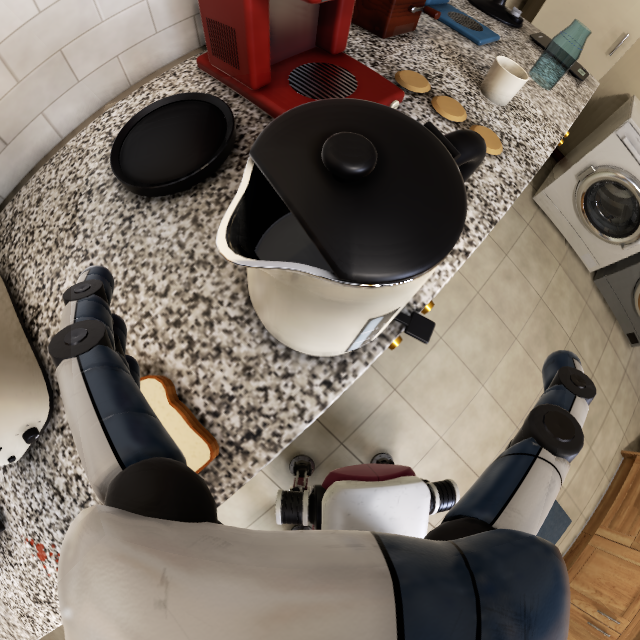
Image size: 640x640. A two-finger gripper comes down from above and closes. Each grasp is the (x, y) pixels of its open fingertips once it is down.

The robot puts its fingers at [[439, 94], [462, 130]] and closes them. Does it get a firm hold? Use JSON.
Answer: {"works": true}

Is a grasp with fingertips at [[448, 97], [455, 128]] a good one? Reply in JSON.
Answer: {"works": true}

